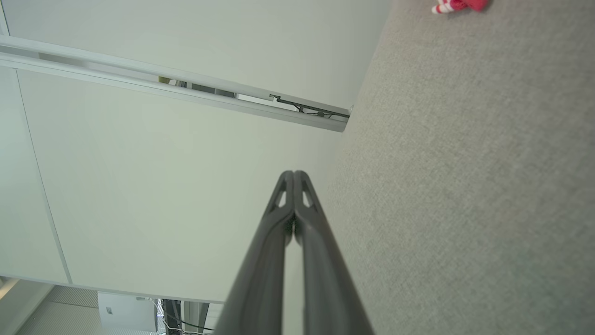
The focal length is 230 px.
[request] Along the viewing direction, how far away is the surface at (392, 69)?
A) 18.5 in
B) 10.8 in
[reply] B
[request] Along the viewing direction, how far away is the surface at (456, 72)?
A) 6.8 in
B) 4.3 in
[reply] A
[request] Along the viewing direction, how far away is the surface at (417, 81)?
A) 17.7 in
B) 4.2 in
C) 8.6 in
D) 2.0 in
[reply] C
